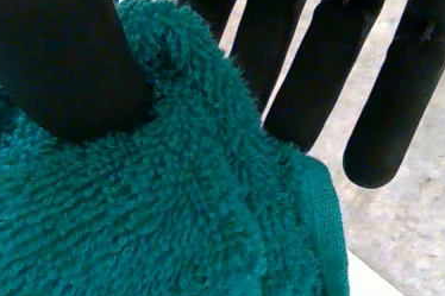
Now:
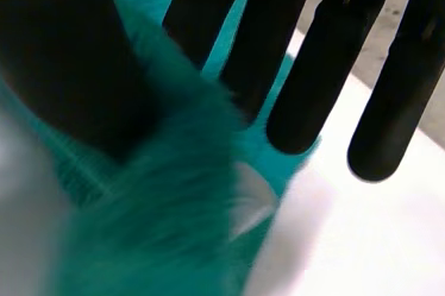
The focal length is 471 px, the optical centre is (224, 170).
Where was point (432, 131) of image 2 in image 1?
out of view
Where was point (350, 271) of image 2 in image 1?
out of view
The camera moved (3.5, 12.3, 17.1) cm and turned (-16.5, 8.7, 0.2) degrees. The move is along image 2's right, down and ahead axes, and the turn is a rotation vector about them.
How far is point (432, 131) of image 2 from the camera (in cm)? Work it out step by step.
Match in image 1: out of view, so can't triangulate
Depth by eye ≈ 52.2 cm
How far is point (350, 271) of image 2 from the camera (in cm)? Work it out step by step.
Match in image 1: out of view, so can't triangulate
Depth by eye ≈ 19.3 cm
